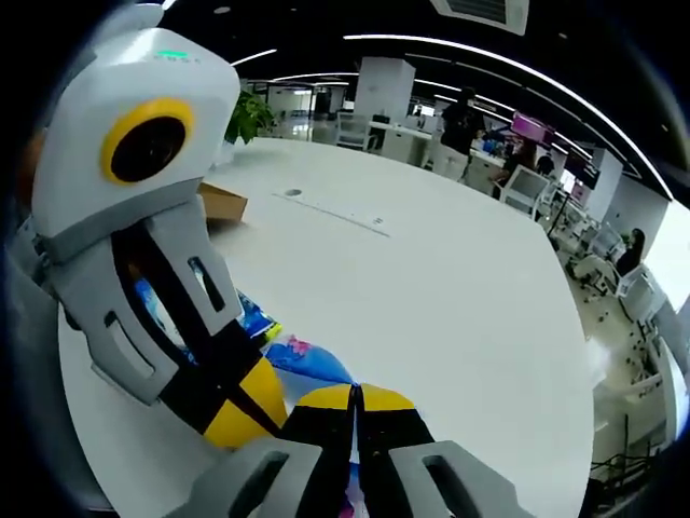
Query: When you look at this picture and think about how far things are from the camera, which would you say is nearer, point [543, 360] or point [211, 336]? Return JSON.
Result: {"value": "point [211, 336]"}
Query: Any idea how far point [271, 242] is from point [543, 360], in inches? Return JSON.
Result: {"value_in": 17.4}
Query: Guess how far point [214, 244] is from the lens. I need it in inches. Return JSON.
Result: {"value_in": 12.3}
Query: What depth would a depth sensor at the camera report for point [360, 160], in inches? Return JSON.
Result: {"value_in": 31.2}
